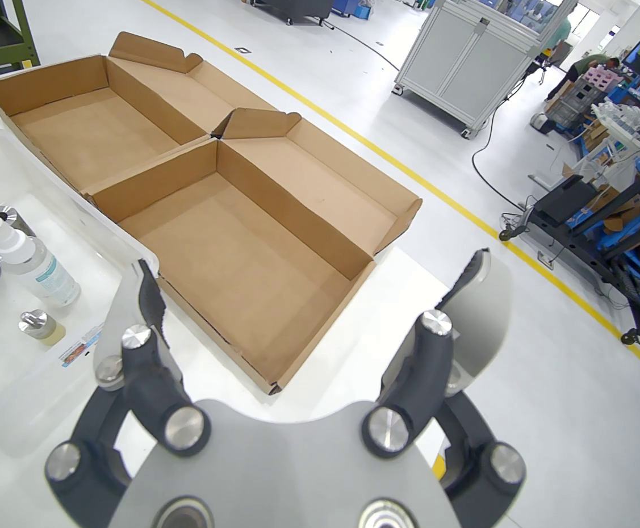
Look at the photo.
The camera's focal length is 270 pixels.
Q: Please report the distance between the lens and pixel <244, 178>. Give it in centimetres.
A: approximately 43.6 cm
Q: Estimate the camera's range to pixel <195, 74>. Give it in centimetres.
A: approximately 60.0 cm
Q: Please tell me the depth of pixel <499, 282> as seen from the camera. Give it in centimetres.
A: approximately 9.0 cm
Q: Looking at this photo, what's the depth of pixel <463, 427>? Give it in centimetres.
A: approximately 8.3 cm
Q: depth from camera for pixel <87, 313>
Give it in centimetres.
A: approximately 29.8 cm
